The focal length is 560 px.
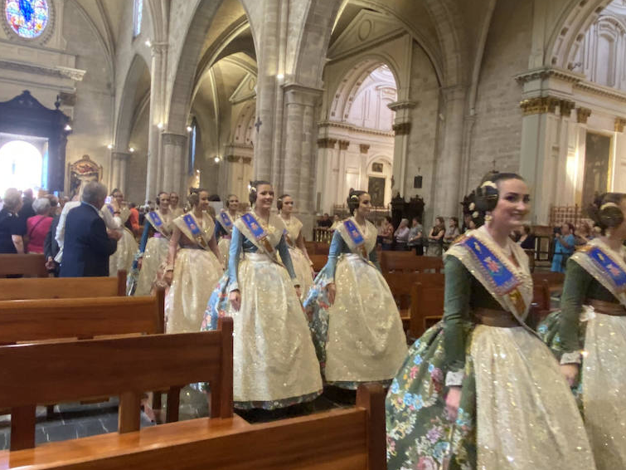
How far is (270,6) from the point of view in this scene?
40.8 feet

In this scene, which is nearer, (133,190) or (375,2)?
(375,2)

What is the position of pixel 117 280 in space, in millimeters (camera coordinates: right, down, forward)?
(-1360, 310, 3815)

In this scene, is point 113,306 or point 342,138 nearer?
point 113,306

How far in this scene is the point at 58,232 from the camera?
5321 mm

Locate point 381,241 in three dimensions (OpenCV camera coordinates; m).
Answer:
(1.84, 0.16, 15.62)

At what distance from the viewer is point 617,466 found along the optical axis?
2.48 m

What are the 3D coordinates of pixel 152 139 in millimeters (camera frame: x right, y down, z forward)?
(-5769, -3440, 19752)

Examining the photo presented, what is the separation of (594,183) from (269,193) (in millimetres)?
16335

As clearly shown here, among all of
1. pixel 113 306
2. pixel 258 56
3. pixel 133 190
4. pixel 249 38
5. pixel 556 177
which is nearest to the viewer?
pixel 113 306

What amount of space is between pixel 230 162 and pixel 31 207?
22897mm

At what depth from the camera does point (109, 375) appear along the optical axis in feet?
6.74

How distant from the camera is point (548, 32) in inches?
604

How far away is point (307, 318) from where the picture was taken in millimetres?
4678

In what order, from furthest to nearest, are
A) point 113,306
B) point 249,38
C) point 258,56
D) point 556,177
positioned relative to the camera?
point 249,38, point 556,177, point 258,56, point 113,306

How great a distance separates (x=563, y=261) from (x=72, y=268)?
9046 millimetres

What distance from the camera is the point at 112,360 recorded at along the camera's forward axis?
2.06m

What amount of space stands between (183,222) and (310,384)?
6.92ft

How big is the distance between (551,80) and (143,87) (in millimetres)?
19496

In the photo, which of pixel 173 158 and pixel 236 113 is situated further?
pixel 236 113

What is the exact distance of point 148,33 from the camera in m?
22.0

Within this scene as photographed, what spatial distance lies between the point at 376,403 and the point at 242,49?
24401 millimetres

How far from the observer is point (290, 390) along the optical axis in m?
4.02
